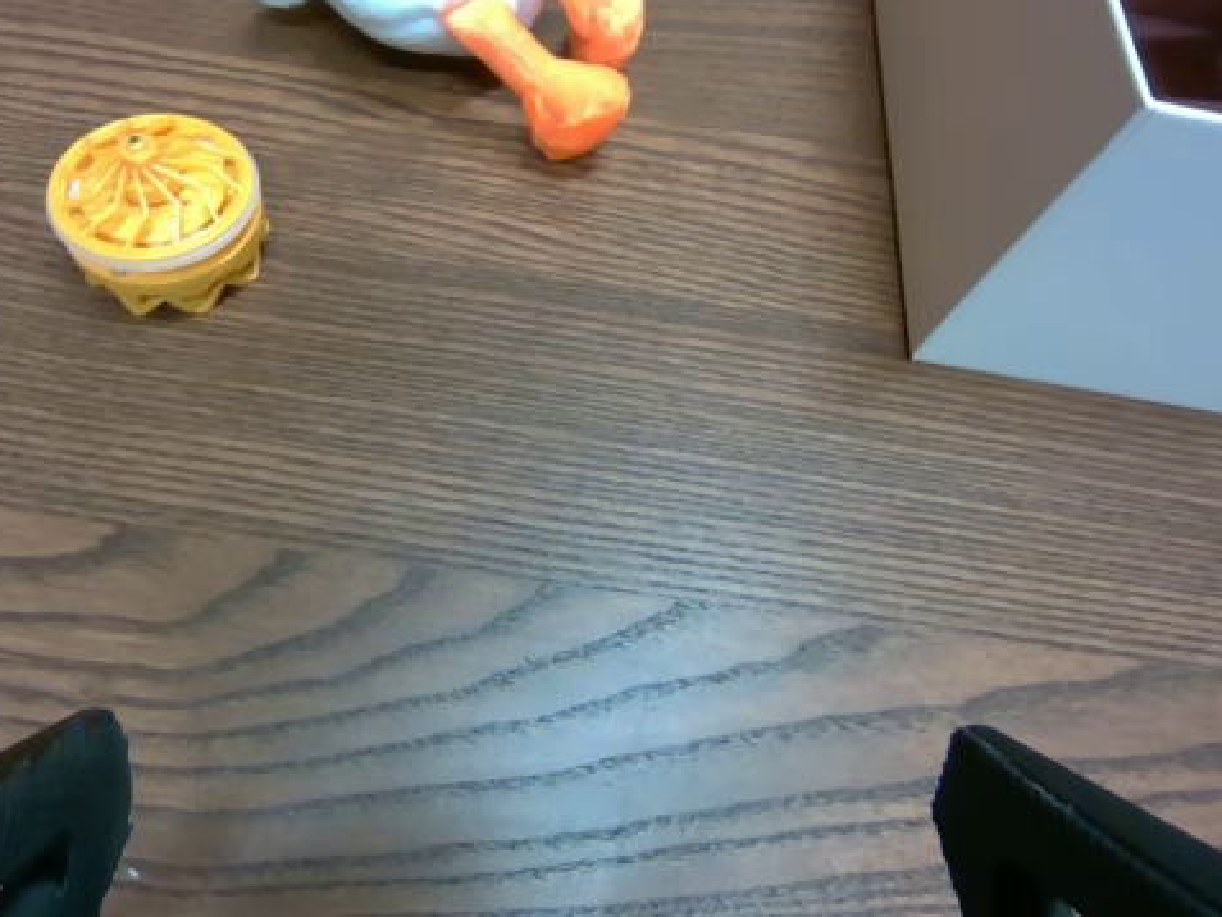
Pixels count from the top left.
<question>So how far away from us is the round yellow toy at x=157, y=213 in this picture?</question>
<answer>20.2 cm.</answer>
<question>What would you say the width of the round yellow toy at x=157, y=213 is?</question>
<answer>5.0 cm.</answer>
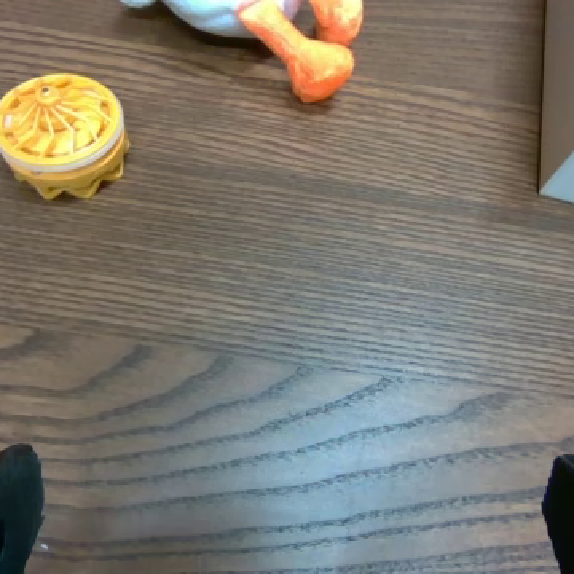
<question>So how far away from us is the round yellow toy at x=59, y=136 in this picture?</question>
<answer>20.2 cm.</answer>
